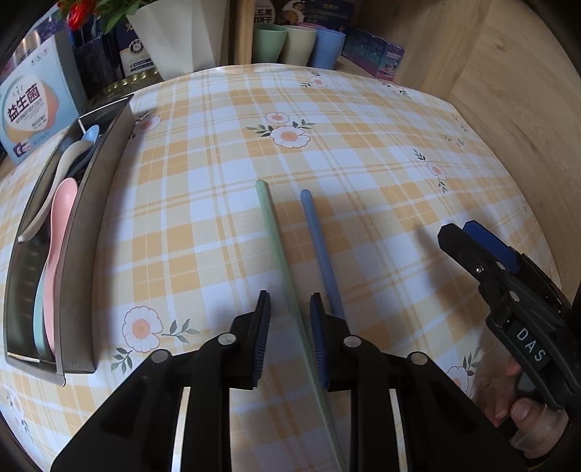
Of the surface at column 165, row 182 and the surface at column 348, row 109, the one sitting further away is the surface at column 348, row 109.
The difference in camera distance, the surface at column 204, row 60 minus the surface at column 143, row 263, is 12.3 cm.
Measured from the camera, the surface at column 237, row 421 is 9.3 cm away.
The surface at column 178, row 298 has a depth from the camera of 12.3 cm.
The depth of the surface at column 269, row 365 is 11.3 cm.
The real-world distance between the surface at column 237, row 421 and the surface at column 143, row 263 is approximately 11.8 cm.
